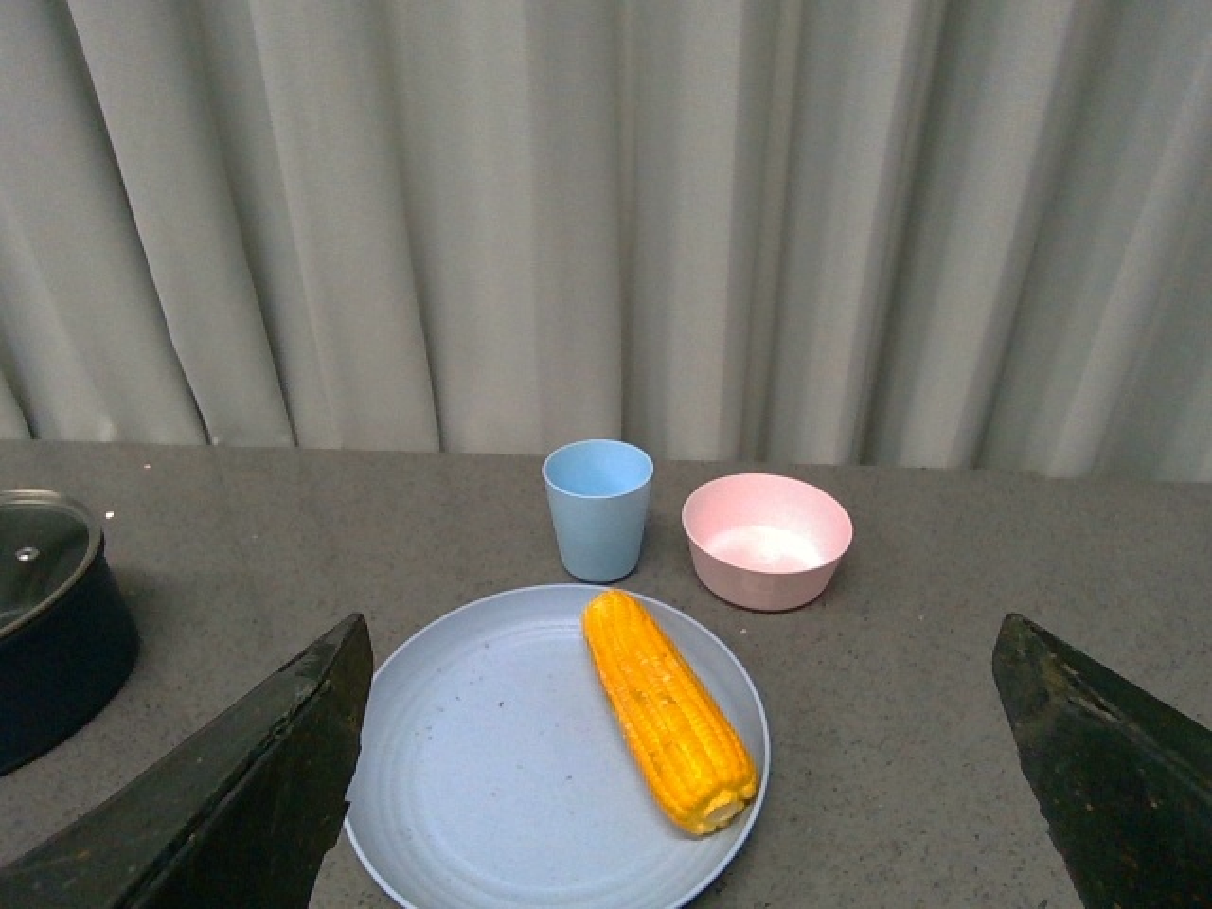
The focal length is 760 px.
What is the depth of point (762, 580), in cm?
49.7
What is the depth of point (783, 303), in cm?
65.9
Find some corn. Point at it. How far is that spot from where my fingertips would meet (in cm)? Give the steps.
Where the fingertips would meet: pixel (666, 633), depth ≈ 10.0 cm
Corn: pixel (695, 766), depth ≈ 35.9 cm
Ahead = object depth - fingertip depth = 35.9 - 10.0 = 25.9 cm
Right of the fingertips ≈ 3.4 cm
Down from the fingertips ≈ 12.2 cm
Distance = sqrt(ahead^2 + right^2 + down^2) = sqrt(25.9^2 + 3.4^2 + 12.2^2) = 28.8 cm
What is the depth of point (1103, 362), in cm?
61.7
